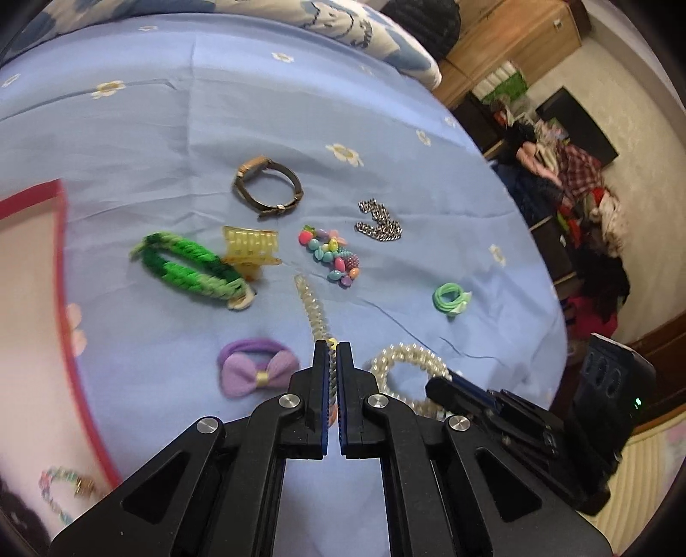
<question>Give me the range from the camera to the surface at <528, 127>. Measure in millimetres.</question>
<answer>Close to 1155 millimetres.</answer>
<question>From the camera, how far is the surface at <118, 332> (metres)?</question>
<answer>Estimated at 0.125 metres.</answer>
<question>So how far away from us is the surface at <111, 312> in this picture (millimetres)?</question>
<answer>The surface at <111, 312> sits about 127 millimetres away.</answer>
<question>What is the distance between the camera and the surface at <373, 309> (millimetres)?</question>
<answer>It's about 230 millimetres away.</answer>
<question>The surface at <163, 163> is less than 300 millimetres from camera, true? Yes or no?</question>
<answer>yes</answer>
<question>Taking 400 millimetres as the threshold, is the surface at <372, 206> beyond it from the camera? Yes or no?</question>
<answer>no</answer>
